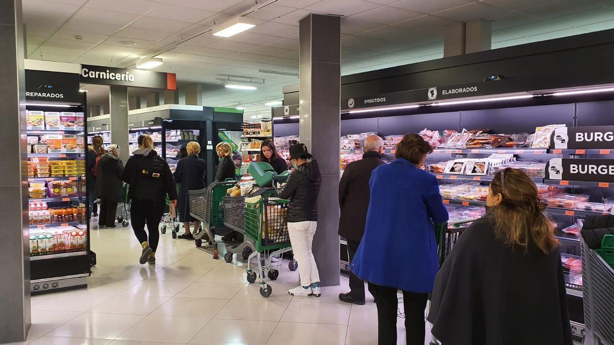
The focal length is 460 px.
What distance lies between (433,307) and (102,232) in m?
8.32

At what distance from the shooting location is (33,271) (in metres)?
5.12

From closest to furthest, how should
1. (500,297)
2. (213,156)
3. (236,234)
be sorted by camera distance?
(500,297)
(236,234)
(213,156)

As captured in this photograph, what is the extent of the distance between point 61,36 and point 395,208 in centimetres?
736

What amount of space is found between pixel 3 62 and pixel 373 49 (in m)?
6.31

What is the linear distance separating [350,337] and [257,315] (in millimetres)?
1036

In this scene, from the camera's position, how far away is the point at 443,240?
352 cm

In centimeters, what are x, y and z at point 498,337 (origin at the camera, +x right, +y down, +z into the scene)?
(80, 69, 192)

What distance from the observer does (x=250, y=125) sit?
9266 mm

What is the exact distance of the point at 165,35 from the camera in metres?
7.79

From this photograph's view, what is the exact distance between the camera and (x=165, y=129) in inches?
445

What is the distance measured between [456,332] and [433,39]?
271 inches

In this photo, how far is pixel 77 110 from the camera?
5523 mm

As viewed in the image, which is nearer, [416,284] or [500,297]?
[500,297]

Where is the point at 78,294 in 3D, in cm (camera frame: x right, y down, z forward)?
(-262, 140, 524)

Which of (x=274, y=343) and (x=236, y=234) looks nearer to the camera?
(x=274, y=343)

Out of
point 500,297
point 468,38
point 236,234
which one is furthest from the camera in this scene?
point 236,234

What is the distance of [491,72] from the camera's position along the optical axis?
222 inches

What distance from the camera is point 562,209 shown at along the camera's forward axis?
14.3 ft

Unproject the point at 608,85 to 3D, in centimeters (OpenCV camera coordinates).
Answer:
(262, -76, 398)

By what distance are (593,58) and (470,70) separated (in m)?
1.55

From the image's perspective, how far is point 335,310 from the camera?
4.81 meters

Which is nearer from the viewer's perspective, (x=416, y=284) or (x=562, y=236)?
(x=416, y=284)
